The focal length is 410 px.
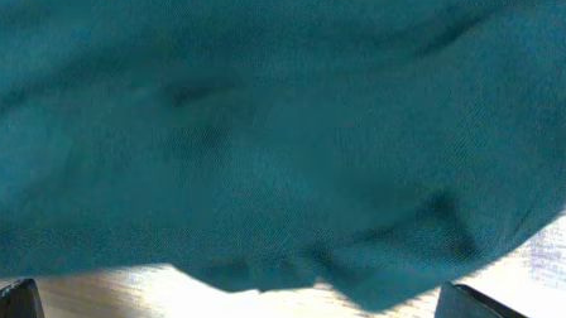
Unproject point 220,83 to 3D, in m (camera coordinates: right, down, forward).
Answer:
(-0.030, -0.036, 0.196)

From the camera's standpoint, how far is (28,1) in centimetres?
20.1

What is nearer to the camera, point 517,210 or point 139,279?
point 517,210

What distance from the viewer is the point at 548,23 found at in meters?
0.15

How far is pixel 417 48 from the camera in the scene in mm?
172

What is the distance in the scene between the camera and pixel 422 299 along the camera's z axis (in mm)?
185

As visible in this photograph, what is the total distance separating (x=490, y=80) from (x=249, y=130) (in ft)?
0.33

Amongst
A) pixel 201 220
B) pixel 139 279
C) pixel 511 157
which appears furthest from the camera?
pixel 139 279

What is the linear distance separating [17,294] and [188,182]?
0.375ft

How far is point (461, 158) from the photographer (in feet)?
0.55

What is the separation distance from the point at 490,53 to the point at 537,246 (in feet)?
0.25

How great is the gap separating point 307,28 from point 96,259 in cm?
15.9

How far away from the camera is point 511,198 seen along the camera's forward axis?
0.16 m

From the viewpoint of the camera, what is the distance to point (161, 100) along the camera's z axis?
0.20 m

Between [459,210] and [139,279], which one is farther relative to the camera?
[139,279]

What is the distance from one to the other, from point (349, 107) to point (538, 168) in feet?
0.24

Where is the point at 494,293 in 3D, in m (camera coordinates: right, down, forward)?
(0.085, 0.054, 0.173)

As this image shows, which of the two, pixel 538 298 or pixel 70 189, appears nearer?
pixel 538 298

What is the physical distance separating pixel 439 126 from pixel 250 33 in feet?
0.30

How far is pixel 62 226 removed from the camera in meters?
0.21

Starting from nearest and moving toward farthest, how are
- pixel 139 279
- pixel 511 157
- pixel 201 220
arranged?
pixel 511 157 < pixel 201 220 < pixel 139 279

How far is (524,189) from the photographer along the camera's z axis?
16.2 centimetres

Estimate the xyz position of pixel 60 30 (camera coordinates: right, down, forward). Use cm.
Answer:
(-11.4, -6.6, 19.9)
